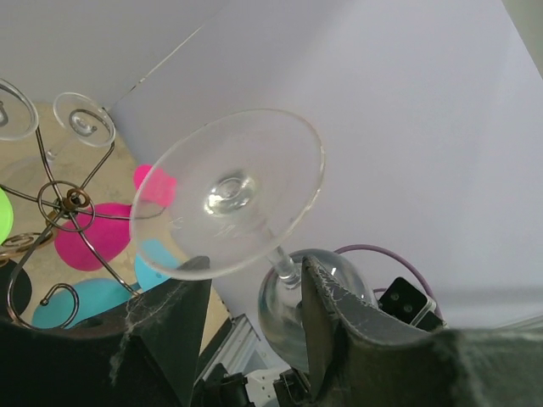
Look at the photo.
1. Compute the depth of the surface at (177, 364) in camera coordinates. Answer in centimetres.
The camera is 9.4 centimetres from the surface at (177, 364).
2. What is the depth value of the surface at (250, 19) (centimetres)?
I'd estimate 80.2 centimetres.
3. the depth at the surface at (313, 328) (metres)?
It's about 0.107 metres away.
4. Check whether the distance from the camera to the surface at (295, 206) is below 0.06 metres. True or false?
False.
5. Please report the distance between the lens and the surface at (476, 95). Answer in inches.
Around 27.2 inches.
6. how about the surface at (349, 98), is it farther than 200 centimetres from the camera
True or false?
False.
